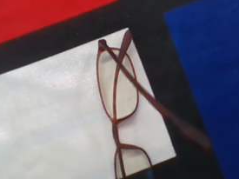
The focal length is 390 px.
how far away is the leg at (156, 106) from the camera in this shot
Round it.
Answer:
~27 cm
Taking depth into account, what's the distance between the spot at pixel (70, 118) and the leg at (156, 106)? Round it.
Answer:
~6 cm
What is the distance between the camera and the spot at pixel (9, 129)? Round it.
Answer:
~27 cm
